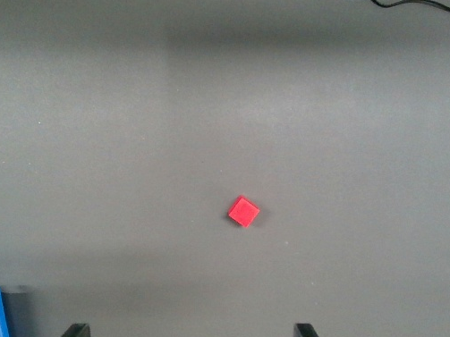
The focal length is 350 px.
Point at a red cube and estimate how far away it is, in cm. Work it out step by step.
Position in the image: (243, 212)
Edge pixels: (233, 204), (253, 219)
Apparent size = √((253 − 233)² + (219 − 204)²) = 25 px
Actual size ≈ 4.1 cm
Distance from the camera = focal length × actual size / apparent size = 350 × 4.1 / 25 = 57.4 cm
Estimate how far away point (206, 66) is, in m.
0.548
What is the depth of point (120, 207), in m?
0.588
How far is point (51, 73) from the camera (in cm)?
55.4
